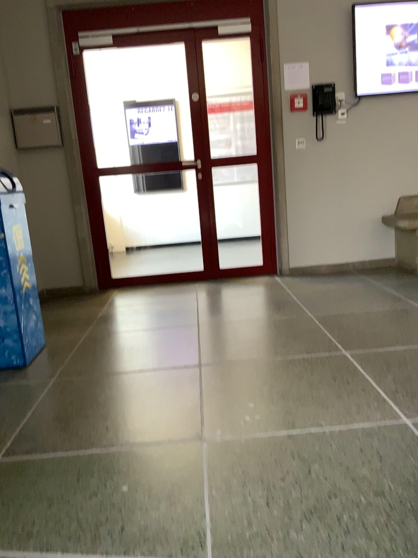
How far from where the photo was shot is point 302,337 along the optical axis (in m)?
2.57

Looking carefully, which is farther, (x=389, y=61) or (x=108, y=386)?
(x=389, y=61)

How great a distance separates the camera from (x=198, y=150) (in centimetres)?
414

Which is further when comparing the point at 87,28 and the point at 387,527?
the point at 87,28

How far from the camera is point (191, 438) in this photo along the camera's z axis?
1655mm

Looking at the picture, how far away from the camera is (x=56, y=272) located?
425cm

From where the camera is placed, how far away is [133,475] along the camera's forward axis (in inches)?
57.6

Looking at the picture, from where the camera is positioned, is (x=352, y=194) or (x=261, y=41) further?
(x=352, y=194)

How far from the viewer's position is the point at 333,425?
5.44 feet

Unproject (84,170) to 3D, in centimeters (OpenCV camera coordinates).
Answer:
(-109, -91, 412)

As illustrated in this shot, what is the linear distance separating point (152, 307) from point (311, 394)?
5.90 ft

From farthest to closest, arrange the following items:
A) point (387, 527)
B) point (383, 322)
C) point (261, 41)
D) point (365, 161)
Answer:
point (365, 161) → point (261, 41) → point (383, 322) → point (387, 527)

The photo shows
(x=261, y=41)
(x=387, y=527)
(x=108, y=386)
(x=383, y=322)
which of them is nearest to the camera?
(x=387, y=527)

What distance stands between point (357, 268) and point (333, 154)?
3.35ft

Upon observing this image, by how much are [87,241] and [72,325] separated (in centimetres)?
118

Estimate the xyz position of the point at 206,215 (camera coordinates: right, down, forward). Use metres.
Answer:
(-0.01, -0.51, 4.19)

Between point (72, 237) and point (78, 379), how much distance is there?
7.30 ft

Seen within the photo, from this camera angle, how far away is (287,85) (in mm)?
3986

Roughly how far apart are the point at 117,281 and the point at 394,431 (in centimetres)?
307

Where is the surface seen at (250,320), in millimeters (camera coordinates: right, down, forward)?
(268, 301, 2949)

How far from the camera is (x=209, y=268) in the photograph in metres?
4.26

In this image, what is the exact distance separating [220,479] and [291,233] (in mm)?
3076

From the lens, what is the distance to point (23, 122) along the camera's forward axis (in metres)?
3.86
